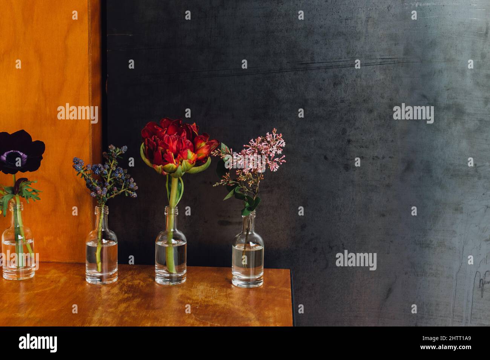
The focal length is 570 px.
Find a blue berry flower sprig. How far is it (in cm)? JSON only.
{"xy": [107, 176], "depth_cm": 84.2}
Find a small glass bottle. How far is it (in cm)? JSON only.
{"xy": [170, 252], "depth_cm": 82.9}
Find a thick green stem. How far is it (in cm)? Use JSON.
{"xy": [171, 226], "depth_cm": 83.5}
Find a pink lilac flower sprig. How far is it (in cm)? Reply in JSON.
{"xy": [249, 167], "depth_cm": 82.6}
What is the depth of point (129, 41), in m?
0.90
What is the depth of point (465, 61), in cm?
88.3
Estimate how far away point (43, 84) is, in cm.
89.4
